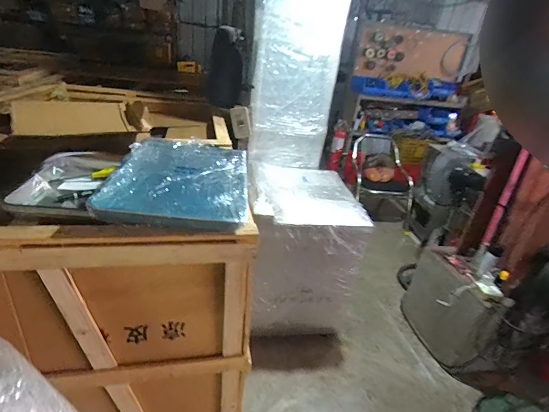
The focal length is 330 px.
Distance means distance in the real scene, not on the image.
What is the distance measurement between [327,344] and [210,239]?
1.290 m

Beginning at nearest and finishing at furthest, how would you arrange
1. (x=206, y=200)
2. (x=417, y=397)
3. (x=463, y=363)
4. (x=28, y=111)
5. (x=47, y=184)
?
(x=206, y=200)
(x=47, y=184)
(x=28, y=111)
(x=417, y=397)
(x=463, y=363)

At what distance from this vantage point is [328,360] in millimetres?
1823

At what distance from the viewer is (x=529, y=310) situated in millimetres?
1674

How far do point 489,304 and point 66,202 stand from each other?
1.873m

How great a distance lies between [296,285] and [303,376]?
47.9 cm

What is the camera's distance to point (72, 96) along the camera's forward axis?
195.5cm

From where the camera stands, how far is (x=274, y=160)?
2042mm

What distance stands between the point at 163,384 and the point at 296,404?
746 millimetres

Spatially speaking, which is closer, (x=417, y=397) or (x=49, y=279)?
(x=49, y=279)

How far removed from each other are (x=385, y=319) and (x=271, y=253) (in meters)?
1.038

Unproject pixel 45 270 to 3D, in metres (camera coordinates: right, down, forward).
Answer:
(-0.575, 0.163, 0.837)

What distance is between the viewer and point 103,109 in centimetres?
158.8

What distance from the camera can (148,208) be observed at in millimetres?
833

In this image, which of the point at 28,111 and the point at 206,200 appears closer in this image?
the point at 206,200

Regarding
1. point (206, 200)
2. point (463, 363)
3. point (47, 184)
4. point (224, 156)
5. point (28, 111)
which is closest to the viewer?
point (206, 200)

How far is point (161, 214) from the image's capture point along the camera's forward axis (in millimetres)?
819

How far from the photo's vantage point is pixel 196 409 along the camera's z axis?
121.0 centimetres

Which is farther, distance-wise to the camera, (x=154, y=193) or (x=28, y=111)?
(x=28, y=111)

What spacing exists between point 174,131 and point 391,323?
1.799 m

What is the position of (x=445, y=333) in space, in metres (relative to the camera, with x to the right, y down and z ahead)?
(0.957, 0.713, 1.865)

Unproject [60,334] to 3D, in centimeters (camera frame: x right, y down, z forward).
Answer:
(-60.4, 36.4, 94.1)

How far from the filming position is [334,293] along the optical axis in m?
1.714
